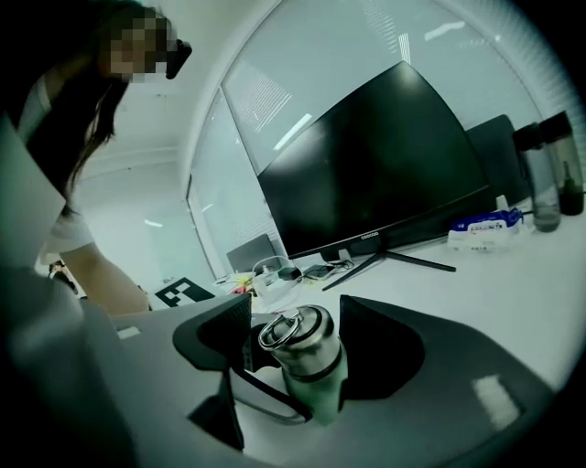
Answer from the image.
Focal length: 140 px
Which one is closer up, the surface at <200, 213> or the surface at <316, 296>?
the surface at <316, 296>
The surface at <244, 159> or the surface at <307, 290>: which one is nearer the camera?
the surface at <307, 290>
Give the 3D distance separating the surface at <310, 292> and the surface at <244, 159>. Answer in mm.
833 millimetres
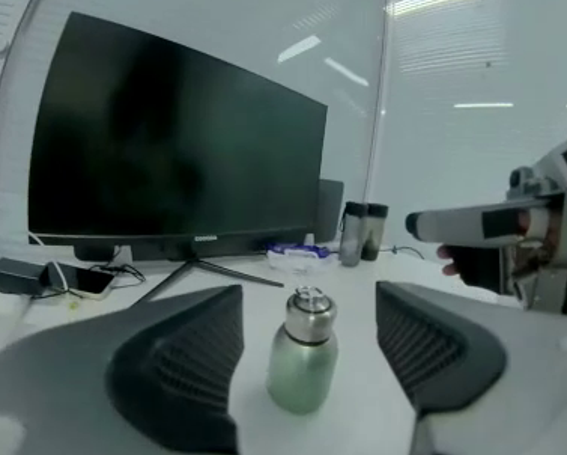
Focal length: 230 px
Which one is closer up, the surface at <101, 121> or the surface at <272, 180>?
the surface at <101, 121>
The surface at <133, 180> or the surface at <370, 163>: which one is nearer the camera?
the surface at <133, 180>
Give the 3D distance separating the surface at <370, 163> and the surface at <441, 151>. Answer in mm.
322 millimetres
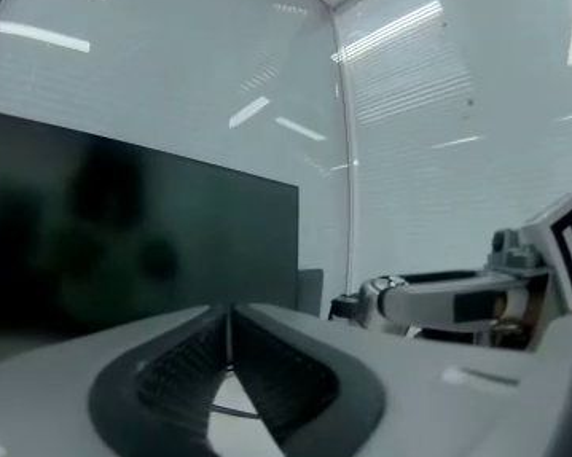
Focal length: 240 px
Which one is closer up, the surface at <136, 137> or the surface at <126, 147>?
the surface at <126, 147>
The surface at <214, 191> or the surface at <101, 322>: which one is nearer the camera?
the surface at <101, 322>
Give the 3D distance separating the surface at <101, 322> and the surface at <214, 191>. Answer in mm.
272 millimetres
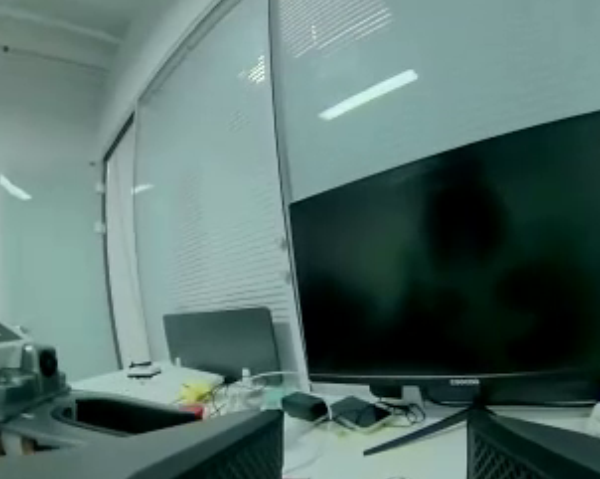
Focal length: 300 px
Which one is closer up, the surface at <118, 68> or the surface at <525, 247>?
the surface at <525, 247>
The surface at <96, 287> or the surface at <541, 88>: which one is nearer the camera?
the surface at <541, 88>
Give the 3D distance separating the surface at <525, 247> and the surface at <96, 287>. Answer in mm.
2759 millimetres
